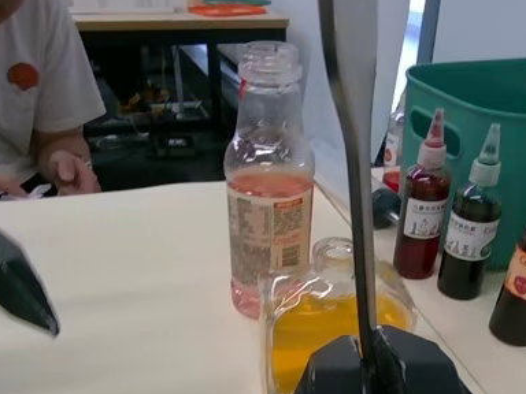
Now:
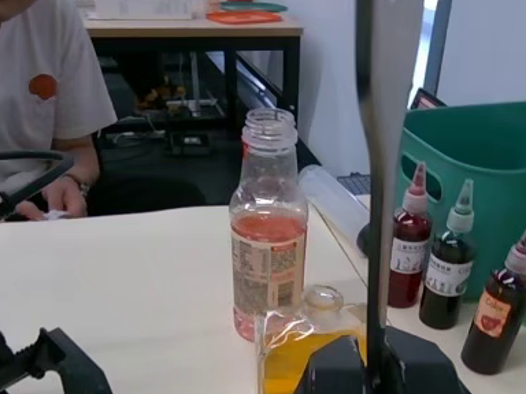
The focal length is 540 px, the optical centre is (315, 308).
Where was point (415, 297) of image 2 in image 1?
[433, 266]
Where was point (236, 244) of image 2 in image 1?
[233, 203]
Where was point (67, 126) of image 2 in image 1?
[49, 118]
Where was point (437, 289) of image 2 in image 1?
[459, 253]
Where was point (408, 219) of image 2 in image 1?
[424, 176]
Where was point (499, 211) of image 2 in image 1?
out of view
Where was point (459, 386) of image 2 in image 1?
on the gripper
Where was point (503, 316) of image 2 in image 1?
out of view
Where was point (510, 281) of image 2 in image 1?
out of view
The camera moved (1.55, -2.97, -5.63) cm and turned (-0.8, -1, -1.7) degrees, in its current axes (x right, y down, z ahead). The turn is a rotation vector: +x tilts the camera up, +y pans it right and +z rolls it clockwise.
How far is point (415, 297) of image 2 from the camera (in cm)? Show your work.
Match in image 1: (433, 266)
Lens distortion: small
With the camera's turn undone = (433, 266) rotated by (0.8, 1, 1.7) degrees = (444, 262)
Shift in y = 262 - 297 = -35 px
Pixels from centre = 262 - 308 = -46 px
Depth = (focal length * move down - pixels from centre * move ahead) / shift = (540 * (-2.97) - (-46) * (-5.63)) / (-35) = (-1603.8 - 258.98) / (-35) = -1862.78 / (-35) = 53.2 cm
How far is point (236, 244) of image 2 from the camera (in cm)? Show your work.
Match in image 1: (233, 203)
Lens distortion: small
With the camera's turn undone = (233, 203) rotated by (0.8, 1, 1.7) degrees = (246, 193)
Shift in y = 193 - 244 = -51 px
Pixels from centre = 193 - 308 = -115 px
Depth = (focal length * move down - pixels from centre * move ahead) / shift = (540 * (-2.97) - (-115) * (-5.63)) / (-51) = (-1603.8 - 647.45) / (-51) = -2251.25 / (-51) = 44.1 cm
